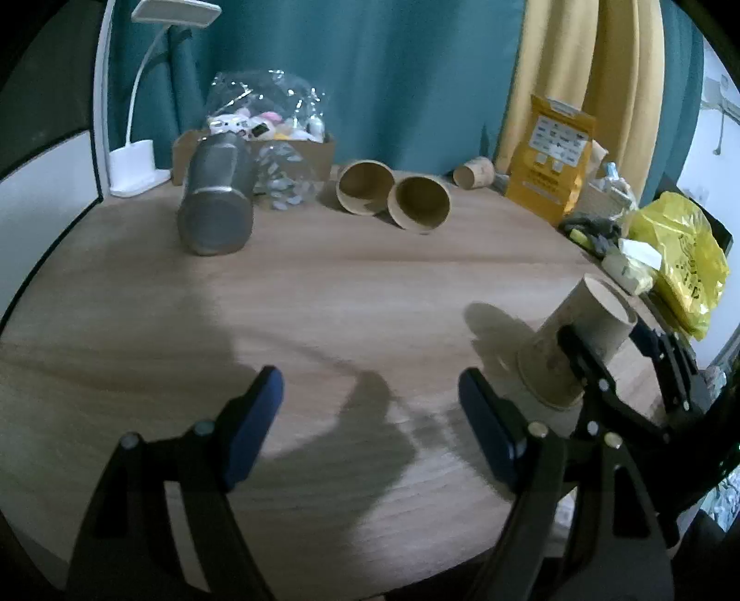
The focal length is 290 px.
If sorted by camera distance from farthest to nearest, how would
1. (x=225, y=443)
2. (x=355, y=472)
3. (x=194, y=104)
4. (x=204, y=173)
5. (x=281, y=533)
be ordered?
(x=194, y=104)
(x=204, y=173)
(x=355, y=472)
(x=281, y=533)
(x=225, y=443)

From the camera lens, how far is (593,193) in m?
0.462

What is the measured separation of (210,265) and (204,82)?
1.250 ft

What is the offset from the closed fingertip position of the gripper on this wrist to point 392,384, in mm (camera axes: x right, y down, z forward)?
(15, 17, 38)

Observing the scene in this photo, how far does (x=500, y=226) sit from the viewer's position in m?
0.414

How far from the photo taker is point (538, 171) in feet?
1.564

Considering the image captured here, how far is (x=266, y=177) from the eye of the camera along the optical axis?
292 mm

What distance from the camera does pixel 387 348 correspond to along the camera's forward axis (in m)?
0.189

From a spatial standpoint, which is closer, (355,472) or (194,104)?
(355,472)

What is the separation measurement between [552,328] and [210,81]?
0.580 m

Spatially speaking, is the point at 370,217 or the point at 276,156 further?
the point at 370,217

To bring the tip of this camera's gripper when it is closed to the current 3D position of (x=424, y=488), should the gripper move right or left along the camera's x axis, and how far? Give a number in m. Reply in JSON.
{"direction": "right", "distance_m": 0.029}

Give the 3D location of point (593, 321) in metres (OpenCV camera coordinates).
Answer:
(0.141, 0.014, 0.136)

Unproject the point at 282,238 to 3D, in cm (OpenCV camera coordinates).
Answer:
(-8.6, -6.1, 27.2)

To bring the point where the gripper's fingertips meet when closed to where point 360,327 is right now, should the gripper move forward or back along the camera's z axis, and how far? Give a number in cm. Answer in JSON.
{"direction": "forward", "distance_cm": 6.9}

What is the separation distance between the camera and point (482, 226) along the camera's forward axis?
15.65 inches

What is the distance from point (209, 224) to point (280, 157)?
13.6 centimetres

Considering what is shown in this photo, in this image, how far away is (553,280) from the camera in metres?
0.315

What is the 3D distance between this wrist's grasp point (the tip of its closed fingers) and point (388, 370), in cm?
4.9

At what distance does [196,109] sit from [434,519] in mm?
588

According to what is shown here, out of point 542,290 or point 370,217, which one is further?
point 370,217

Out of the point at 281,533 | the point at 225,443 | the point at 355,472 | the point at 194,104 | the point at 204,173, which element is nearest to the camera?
the point at 225,443

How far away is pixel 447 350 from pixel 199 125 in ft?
1.691

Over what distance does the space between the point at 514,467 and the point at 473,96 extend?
668mm

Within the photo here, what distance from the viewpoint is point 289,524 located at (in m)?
0.095

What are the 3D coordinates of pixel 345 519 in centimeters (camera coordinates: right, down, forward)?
(-1.1, 10.2, 10.2)

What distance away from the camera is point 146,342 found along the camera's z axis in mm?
148
